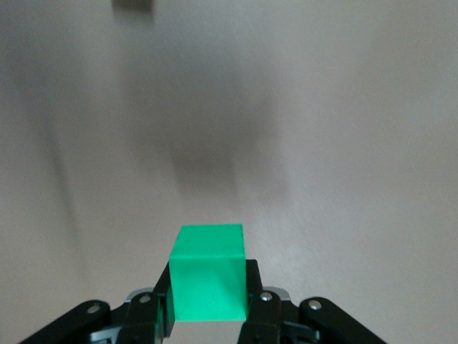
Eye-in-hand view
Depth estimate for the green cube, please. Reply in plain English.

The green cube appears at a camera distance of 12.4 centimeters.

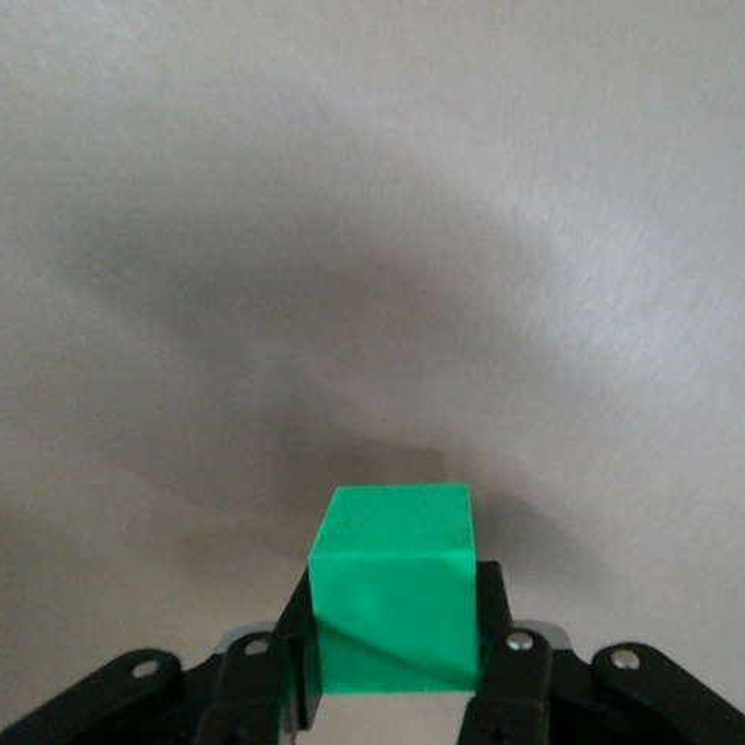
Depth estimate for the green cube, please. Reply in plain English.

The green cube appears at a camera distance of 12.5 centimeters.

